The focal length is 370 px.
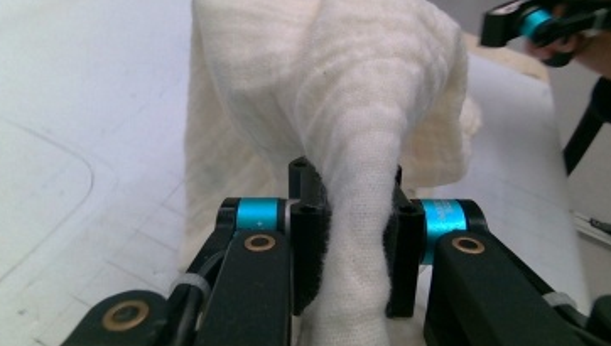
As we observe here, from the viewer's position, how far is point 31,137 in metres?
0.212

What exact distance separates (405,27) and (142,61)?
0.244m

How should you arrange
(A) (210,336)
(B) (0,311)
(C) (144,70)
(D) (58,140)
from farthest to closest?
1. (C) (144,70)
2. (D) (58,140)
3. (B) (0,311)
4. (A) (210,336)

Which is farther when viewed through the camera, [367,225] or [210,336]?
[367,225]

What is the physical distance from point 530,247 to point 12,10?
420 millimetres

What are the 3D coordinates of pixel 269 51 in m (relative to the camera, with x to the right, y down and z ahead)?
(-0.010, -0.034, 0.102)

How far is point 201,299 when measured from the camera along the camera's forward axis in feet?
0.213

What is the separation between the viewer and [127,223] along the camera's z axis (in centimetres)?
18.8

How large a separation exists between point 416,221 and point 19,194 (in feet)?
0.659

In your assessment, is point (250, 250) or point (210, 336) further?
point (250, 250)

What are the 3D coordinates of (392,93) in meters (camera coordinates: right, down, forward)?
(0.020, -0.018, 0.083)

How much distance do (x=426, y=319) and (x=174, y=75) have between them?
0.841 feet

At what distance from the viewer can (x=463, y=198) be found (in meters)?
0.249

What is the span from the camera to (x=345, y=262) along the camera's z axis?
7.4 centimetres

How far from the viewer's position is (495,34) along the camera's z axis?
0.674 ft

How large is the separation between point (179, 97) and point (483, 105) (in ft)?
0.867

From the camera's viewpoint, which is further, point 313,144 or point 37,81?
point 37,81

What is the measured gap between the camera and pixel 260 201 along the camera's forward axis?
0.092 m

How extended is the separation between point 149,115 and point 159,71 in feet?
0.165

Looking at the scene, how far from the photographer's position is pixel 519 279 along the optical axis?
0.204 ft

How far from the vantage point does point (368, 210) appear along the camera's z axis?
0.076m

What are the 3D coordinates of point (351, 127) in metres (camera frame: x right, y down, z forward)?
(0.010, -0.010, 0.082)

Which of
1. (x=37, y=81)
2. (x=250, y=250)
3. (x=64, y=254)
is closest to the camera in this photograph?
(x=250, y=250)
